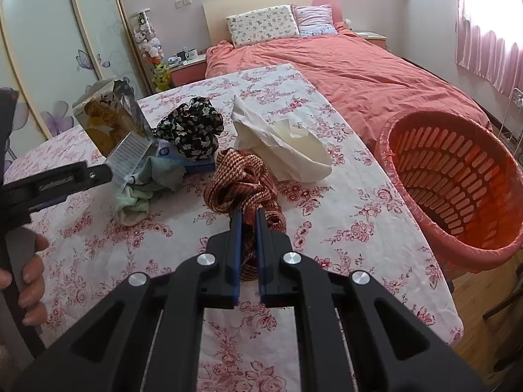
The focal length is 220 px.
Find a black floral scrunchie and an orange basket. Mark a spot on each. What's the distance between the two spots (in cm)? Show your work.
Black floral scrunchie: at (193, 127), depth ≈ 21.8 cm
Orange basket: at (437, 169), depth ≈ 31.7 cm
Gap in the image plane ≈ 42.8 cm
Depth gap = 31.7 − 21.8 = 9.9 cm
Total distance = √(gap in the image plane² + depth gap²) = √(42.8² + 9.9²) = 43.9 cm
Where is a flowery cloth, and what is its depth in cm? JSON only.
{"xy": [351, 221], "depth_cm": 16.8}
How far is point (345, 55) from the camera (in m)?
1.323
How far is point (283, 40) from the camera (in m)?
1.848
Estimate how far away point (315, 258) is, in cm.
15.1
